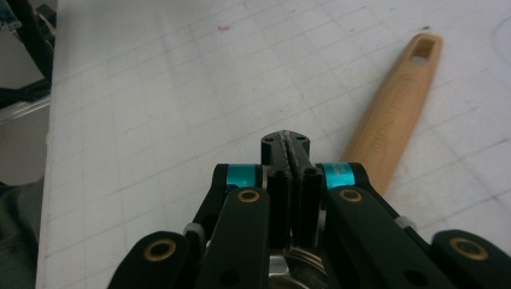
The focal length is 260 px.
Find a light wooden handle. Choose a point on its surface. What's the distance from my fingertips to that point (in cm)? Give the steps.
Where the fingertips would meet: pixel (276, 159), depth: about 11.2 cm
Light wooden handle: pixel (392, 113), depth: about 12.2 cm
Ahead = object depth - fingertip depth = 12.2 - 11.2 = 1.0 cm
Right of the fingertips: about 5.5 cm
Down from the fingertips: about -2.1 cm
Straight-line distance = sqrt(ahead^2 + right^2 + down^2) = sqrt(1.0^2 + 5.5^2 + (-2.1)^2) = 6.0 cm
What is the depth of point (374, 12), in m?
0.176
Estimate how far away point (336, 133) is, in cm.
14.0
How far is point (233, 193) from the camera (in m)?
0.069
